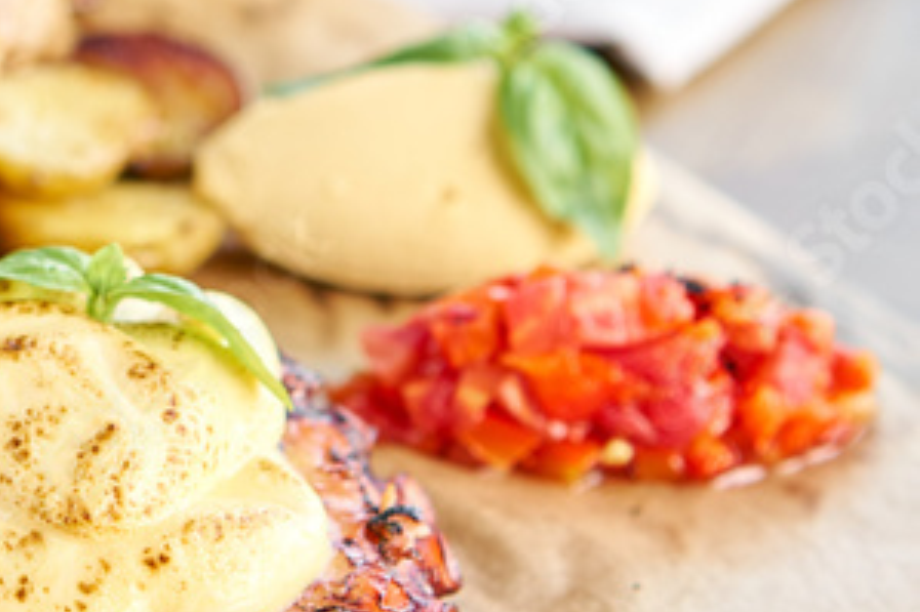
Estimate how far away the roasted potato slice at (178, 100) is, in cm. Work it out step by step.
Endpoints: (75, 62), (226, 62)
True size ≈ 2.2 cm
Size in pixels = 226 - 75 = 151 px
Focal length ≈ 5050 px
Distance = focal length * true size / size in pixels = 5050 * 2.2 / 151 = 73.6 cm
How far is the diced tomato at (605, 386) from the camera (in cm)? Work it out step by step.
Endpoints: (337, 386), (876, 386)
True size ≈ 7.3 cm
Size in pixels = 876 - 337 = 539 px
Distance = focal length * true size / size in pixels = 5050 * 7.3 / 539 = 68.4 cm
